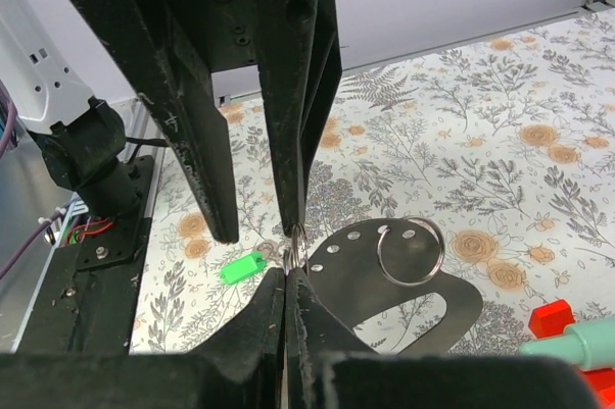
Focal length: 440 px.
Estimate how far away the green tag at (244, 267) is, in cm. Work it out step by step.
Actual size ≈ 4.7 cm
Edges: (222, 279), (264, 258)
Size in pixels = √((264 - 222)² + (279 - 258)²) = 47 px
Depth = focal length · actual size / size in pixels = 440 · 4.7 / 47 = 44.0 cm
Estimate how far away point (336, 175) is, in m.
0.52
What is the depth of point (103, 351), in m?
0.42
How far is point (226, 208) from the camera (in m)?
0.17
